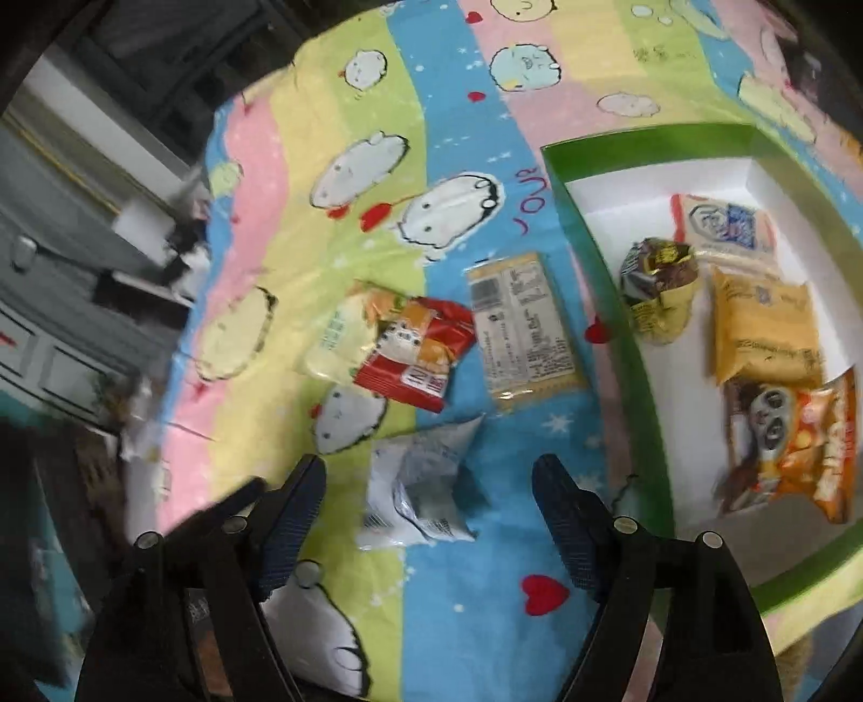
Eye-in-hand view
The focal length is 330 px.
Question: Tell me how wide the red packet near [409, 366] is. Roughly is fine. Tell me briefly.
Answer: The true width of the red packet near [409, 366] is 5 cm.

Question: how far away is the red packet near [409, 366] from the camera in this shot
Roughly is fine. Tell me briefly.
Answer: The red packet near [409, 366] appears at a camera distance of 21 cm.

